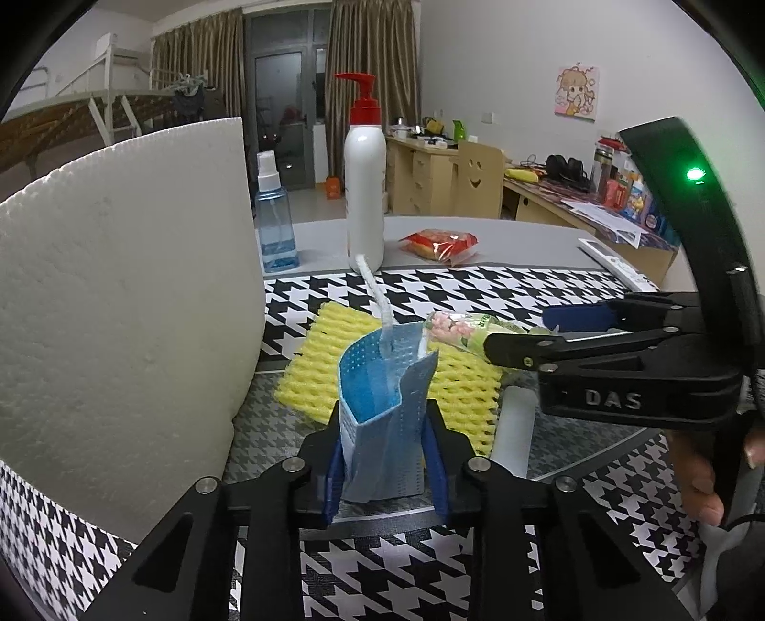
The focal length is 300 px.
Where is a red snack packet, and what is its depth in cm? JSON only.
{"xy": [440, 241], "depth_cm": 30.7}
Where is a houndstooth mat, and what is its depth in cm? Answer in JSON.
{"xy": [478, 292], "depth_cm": 27.3}
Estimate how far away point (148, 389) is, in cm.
7.9
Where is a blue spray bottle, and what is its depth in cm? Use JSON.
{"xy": [275, 225], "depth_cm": 26.9}
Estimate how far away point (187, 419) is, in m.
0.103
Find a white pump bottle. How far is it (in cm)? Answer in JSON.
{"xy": [366, 191], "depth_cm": 23.4}
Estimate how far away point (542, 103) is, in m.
1.072
